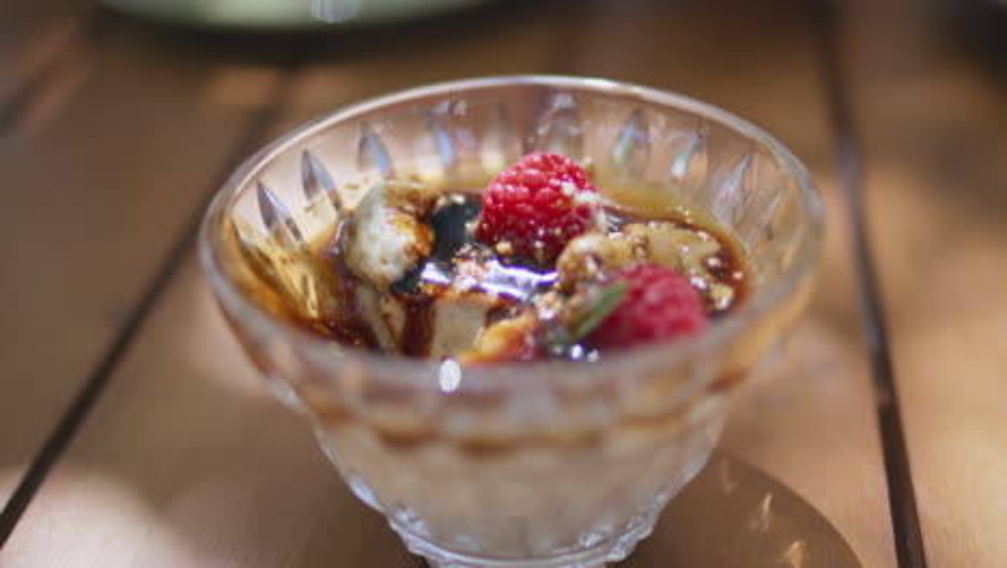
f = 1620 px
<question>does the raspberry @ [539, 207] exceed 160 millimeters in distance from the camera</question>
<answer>yes</answer>
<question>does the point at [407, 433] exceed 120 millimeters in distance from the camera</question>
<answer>yes</answer>
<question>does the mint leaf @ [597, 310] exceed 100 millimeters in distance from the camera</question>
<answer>yes</answer>
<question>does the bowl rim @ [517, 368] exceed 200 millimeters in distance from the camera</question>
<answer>yes</answer>
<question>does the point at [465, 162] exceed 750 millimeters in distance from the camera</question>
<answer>no</answer>
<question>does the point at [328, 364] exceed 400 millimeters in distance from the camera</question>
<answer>no</answer>
